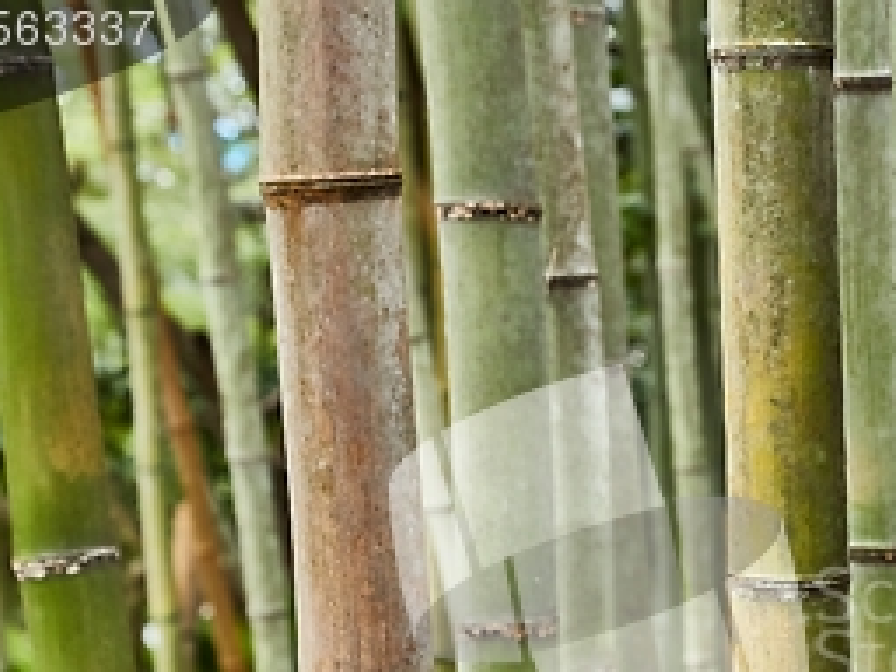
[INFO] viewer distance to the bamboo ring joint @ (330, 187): 2.17 meters.
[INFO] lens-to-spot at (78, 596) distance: 2.64 meters.
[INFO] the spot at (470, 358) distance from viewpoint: 2.62 meters.
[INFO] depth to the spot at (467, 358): 2.62 meters.
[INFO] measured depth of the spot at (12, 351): 2.52 meters.
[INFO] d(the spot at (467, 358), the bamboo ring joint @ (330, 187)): 0.47 meters.
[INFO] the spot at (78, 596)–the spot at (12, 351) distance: 0.24 meters.
